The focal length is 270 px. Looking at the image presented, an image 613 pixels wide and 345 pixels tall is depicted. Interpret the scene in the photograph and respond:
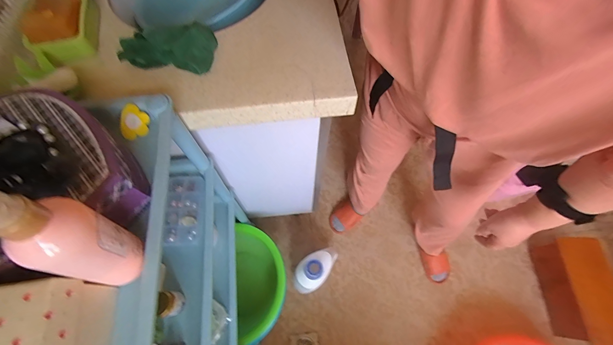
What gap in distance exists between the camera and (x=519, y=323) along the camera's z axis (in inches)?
39.51

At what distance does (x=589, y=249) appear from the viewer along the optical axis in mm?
918

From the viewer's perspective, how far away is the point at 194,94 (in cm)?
43.0

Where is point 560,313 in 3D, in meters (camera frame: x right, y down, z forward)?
(0.856, 0.476, 0.917)

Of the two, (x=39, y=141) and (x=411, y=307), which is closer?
(x=39, y=141)

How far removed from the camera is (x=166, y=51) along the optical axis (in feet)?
1.419

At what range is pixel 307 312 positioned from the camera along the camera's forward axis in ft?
3.362

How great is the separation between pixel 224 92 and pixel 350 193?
2.701 ft

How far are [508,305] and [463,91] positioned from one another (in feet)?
3.662

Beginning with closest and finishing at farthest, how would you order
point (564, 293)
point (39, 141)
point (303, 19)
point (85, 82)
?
point (39, 141), point (85, 82), point (303, 19), point (564, 293)

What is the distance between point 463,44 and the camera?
25.3 cm

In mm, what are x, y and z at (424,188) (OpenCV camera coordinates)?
(530, 73, 1224)

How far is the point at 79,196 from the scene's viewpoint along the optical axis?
0.262 meters

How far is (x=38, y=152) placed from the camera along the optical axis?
0.881 ft

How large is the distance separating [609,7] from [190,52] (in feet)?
1.541

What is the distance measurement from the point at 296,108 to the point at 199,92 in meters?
0.155

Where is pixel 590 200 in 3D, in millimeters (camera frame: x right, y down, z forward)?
(364, 35, 347)

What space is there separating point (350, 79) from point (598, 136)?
0.300 metres

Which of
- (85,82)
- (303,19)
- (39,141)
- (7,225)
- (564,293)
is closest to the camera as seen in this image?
(7,225)

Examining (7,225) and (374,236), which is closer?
(7,225)

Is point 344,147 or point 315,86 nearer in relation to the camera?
point 315,86

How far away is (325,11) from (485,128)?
14.20 inches

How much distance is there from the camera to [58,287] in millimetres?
223
